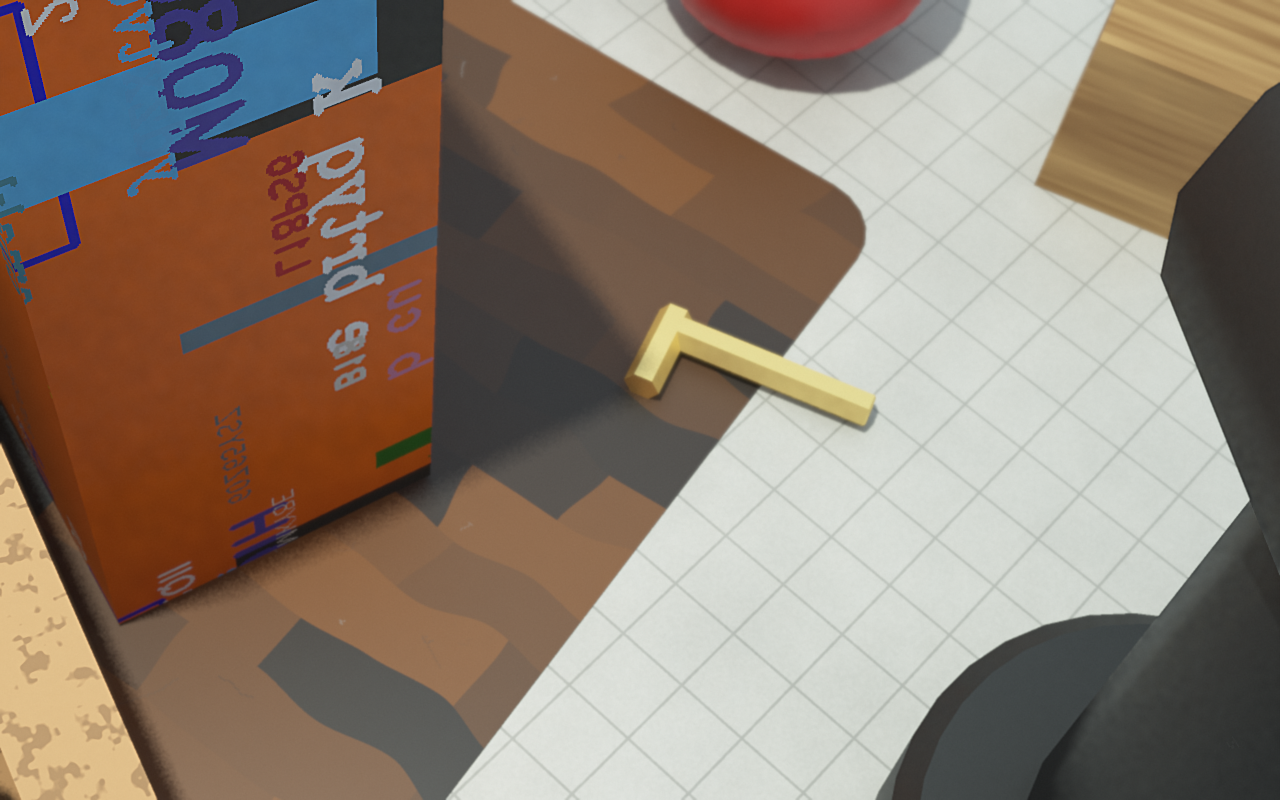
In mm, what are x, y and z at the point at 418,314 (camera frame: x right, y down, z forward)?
(-37, -14, 314)

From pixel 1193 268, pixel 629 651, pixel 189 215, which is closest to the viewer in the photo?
pixel 1193 268

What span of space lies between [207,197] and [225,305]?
0.087 feet

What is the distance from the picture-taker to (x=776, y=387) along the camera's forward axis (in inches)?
14.95

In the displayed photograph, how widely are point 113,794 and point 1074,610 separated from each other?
21.6 cm

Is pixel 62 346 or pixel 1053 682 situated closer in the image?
pixel 62 346

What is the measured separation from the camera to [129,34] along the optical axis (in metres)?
0.226

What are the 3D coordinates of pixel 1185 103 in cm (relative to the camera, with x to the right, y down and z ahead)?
(11.3, -6.1, 38.5)

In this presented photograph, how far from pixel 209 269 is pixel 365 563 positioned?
0.314ft

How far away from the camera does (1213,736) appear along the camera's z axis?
0.228m

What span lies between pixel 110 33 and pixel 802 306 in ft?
0.655

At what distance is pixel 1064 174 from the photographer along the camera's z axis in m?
0.415

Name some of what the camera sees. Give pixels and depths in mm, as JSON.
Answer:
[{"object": "block", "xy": [1159, 102], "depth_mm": 388}]

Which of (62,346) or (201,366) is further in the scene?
(201,366)

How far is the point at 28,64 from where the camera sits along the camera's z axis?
0.220 m

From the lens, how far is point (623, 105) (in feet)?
1.380

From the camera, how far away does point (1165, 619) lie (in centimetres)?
25.3

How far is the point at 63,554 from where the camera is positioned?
0.347 meters
